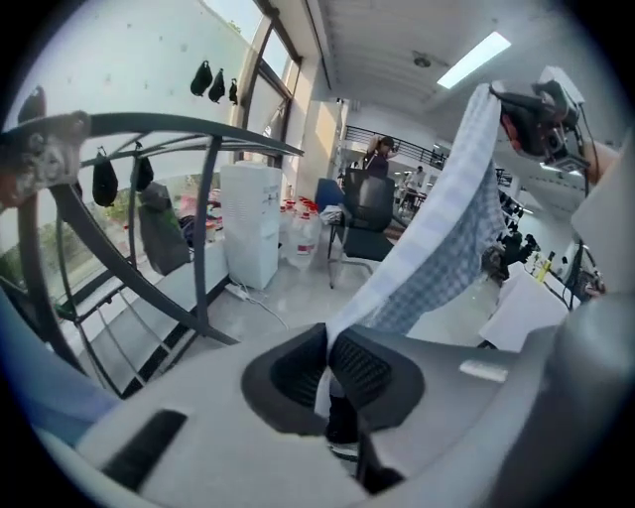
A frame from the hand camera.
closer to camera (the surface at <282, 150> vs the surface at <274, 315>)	surface at <282, 150>
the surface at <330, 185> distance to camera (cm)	167
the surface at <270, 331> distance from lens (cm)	80
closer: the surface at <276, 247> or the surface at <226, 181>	surface at <226, 181>
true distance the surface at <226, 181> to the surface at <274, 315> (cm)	87
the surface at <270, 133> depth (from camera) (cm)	164
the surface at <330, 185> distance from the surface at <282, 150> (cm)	141
